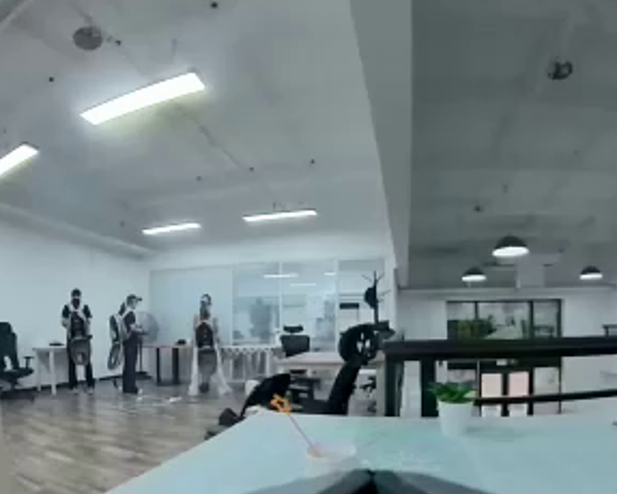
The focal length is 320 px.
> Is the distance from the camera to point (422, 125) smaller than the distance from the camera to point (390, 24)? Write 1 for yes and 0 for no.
0
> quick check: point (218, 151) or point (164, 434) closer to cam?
point (164, 434)
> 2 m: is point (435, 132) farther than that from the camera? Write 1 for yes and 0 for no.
1
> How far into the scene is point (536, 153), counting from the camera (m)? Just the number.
3.97
